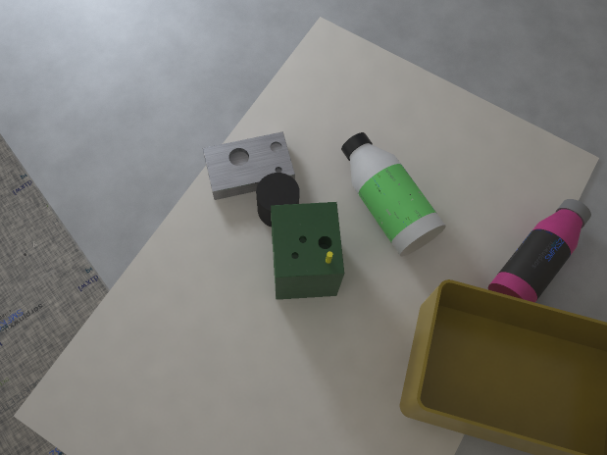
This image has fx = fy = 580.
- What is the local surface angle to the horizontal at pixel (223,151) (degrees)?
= 0
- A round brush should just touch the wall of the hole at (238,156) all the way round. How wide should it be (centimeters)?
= 2
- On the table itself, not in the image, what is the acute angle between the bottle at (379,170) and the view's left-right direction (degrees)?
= 59
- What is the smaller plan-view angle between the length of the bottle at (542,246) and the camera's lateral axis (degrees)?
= 49
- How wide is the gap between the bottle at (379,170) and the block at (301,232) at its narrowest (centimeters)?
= 4
